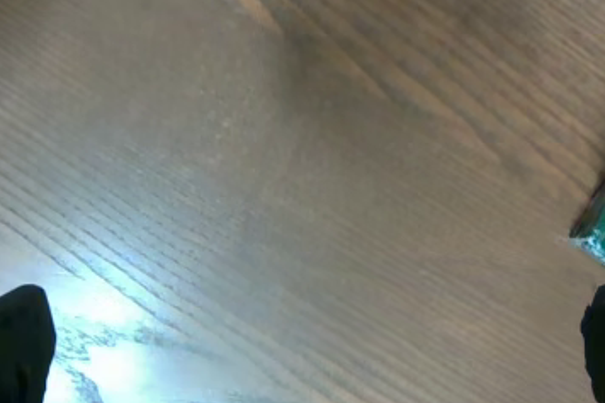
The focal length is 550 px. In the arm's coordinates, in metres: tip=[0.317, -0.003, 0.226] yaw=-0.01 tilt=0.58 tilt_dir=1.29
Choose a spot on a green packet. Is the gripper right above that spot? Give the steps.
Green packet: at (602, 235)
Spot straight below the gripper: (241, 220)
Gap right in the image: about 0.216 m
Gap up in the image: about -0.008 m
Image right, in the arm's axes = (cos(yaw), sin(yaw)) = (cos(-0.01), sin(-0.01)) = (1.000, -0.010)
Image up, in the arm's axes = (-sin(yaw), cos(yaw)) = (0.010, 1.000)
Move = gap right * image right + gap up * image up = 0.216 * (1.000, -0.010) + (-0.008) * (0.010, 1.000) = (0.216, -0.010) m
Target = tip + move = (0.317, -0.003) + (0.216, -0.010) = (0.533, -0.013) m
Distance to move = sqrt(0.216^2 + (-0.010)^2) = 0.216 m
Lined up (within 0.02 m)? 0.216 >= 0.02, so no
